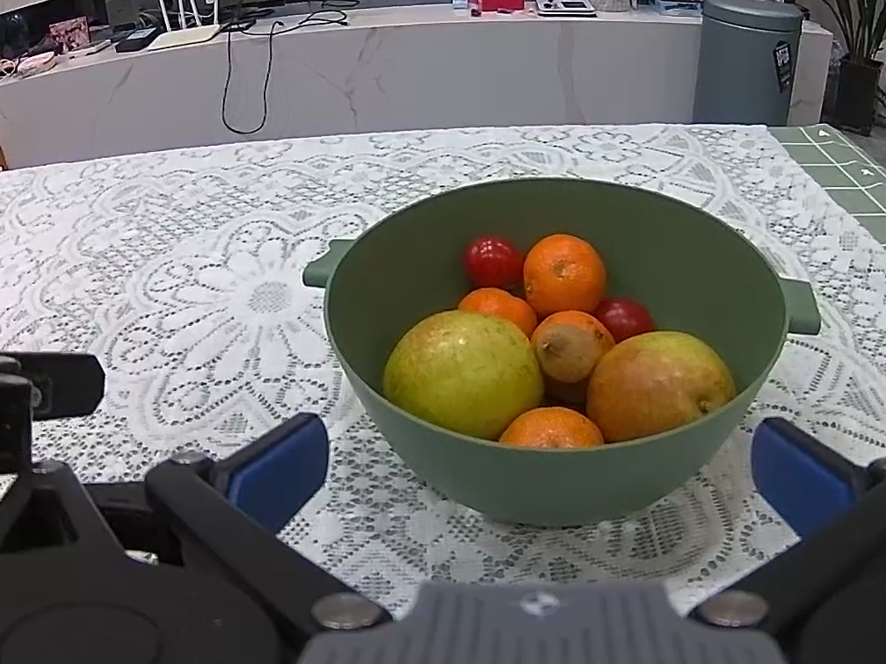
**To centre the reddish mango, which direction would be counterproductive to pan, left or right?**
left

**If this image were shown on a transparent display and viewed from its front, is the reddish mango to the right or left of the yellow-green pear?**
right

